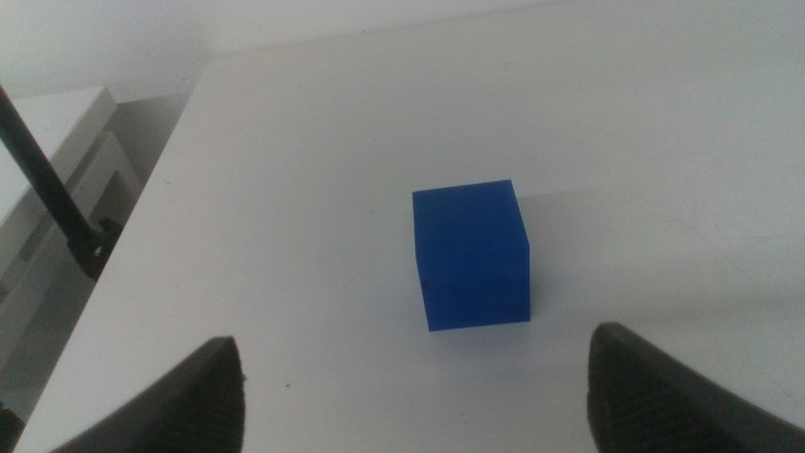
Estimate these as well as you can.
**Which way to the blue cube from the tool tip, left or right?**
right

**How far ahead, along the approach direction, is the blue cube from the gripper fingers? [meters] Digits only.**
0.112

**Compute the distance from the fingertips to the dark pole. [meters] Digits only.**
0.407

